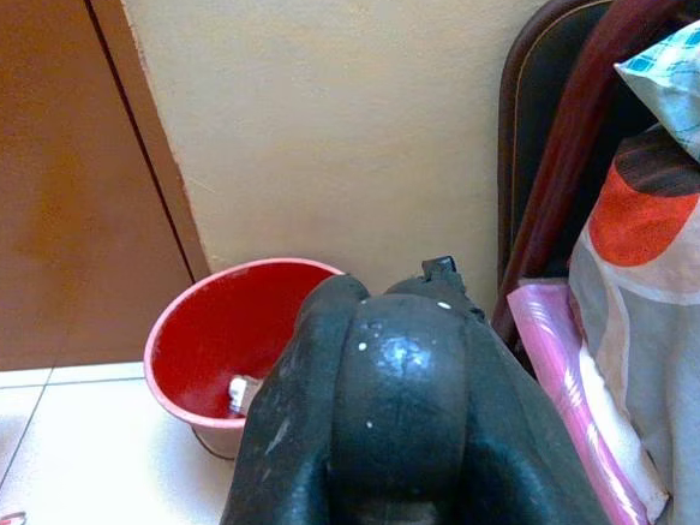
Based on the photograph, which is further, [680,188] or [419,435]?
[680,188]

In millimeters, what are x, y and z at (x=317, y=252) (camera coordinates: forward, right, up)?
(769, -51, 15)

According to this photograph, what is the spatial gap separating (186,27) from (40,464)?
0.761 metres

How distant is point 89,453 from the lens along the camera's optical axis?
845 mm

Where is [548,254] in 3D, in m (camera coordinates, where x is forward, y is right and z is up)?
(0.603, 0.244, 0.011)

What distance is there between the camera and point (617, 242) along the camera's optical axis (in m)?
0.462

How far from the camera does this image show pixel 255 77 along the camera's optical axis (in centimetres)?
57.0

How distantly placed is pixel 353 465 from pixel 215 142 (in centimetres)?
62.5

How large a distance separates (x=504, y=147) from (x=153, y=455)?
0.745 m

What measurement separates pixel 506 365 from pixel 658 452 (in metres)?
0.434

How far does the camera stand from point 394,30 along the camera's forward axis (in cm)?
53.7

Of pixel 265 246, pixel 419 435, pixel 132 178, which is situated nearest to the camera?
pixel 419 435

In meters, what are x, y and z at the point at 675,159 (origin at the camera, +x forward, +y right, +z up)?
(0.406, 0.270, 0.086)

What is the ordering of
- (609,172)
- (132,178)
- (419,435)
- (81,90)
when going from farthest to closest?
(132,178) > (81,90) > (609,172) > (419,435)

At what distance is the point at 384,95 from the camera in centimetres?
58.8

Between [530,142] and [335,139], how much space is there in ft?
0.774

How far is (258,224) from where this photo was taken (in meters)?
0.726

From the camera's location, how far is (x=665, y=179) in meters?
0.408

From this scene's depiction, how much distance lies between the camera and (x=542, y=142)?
565mm

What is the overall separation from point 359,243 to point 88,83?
41.1 centimetres

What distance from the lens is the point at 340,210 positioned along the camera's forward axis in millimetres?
711

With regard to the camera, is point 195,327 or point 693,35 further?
point 195,327

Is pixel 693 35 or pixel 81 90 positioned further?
pixel 81 90
